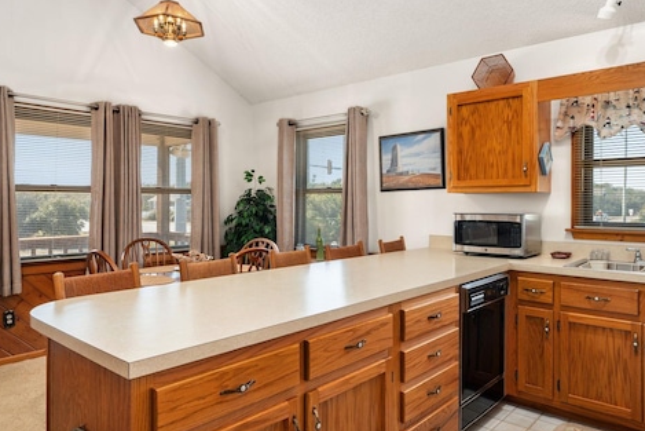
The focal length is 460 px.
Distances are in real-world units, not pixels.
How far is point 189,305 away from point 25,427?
1845 millimetres

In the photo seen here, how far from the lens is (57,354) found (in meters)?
1.53

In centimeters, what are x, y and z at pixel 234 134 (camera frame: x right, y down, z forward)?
(-104, -96, 545)

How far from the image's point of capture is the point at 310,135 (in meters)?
5.10

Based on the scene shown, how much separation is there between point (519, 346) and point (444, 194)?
1434 millimetres

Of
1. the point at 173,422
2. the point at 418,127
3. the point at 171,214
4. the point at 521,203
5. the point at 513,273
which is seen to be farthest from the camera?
the point at 171,214

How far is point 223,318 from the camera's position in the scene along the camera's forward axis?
59.2 inches

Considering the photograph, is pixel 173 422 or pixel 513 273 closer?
pixel 173 422

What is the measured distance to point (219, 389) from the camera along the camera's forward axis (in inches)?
50.9

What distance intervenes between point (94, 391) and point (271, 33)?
11.9 feet

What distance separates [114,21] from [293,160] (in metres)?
2.20

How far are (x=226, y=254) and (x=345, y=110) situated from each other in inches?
83.8

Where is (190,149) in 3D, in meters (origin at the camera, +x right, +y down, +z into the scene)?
(-1.44, -0.72, 5.06)

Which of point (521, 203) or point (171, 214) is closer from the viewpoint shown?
point (521, 203)

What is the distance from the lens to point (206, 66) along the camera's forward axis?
17.0ft

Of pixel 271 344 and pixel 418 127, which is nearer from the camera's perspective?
pixel 271 344

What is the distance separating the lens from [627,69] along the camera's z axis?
2794 millimetres

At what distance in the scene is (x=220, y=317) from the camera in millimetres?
1524

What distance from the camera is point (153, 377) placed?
1.18 meters

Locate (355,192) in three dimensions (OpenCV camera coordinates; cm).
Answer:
(31, -22, 433)

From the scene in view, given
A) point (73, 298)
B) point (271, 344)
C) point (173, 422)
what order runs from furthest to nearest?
point (73, 298)
point (271, 344)
point (173, 422)

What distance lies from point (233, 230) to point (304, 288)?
3.45 m

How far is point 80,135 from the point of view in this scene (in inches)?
170
